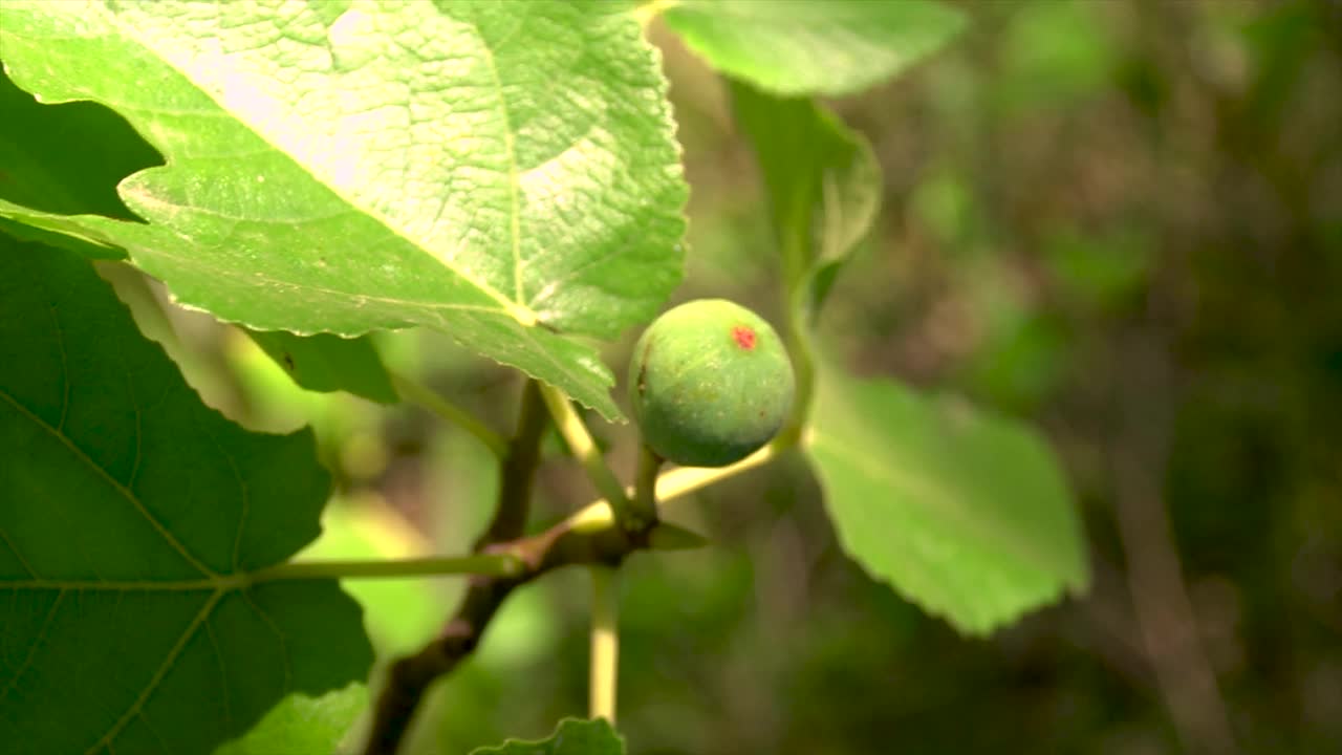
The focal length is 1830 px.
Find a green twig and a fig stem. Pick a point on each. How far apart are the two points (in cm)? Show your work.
Green twig: pixel (604, 644), depth ≈ 25.8 cm
Fig stem: pixel (688, 480), depth ≈ 28.4 cm
Difference in the image plane ≈ 2.5 cm
Depth difference = 28.4 - 25.8 = 2.6 cm
Straight-line distance = √(difference in the image plane² + depth difference²) = √(2.5² + 2.6²) = 3.6 cm
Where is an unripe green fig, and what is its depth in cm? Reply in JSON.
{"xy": [709, 383], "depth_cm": 23.4}
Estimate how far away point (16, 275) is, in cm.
22.3
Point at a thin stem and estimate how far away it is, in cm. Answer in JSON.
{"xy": [392, 567], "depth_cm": 25.1}
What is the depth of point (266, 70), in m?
0.236
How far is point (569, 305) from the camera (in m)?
0.251
